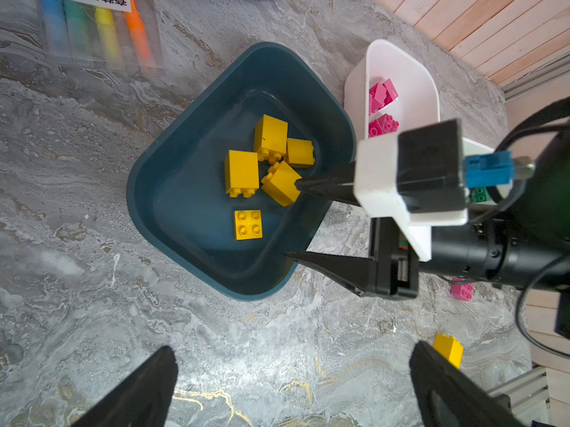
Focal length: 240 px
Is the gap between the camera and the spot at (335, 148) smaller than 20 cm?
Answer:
no
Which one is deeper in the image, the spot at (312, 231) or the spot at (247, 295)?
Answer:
the spot at (312, 231)
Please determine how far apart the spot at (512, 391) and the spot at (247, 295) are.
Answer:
about 69.1 cm
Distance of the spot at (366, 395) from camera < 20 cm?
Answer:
no
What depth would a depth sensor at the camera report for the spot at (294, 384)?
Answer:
about 29.5 cm
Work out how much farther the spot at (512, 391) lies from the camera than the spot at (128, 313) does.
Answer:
about 27.6 cm
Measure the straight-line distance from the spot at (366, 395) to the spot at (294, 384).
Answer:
about 12.6 cm
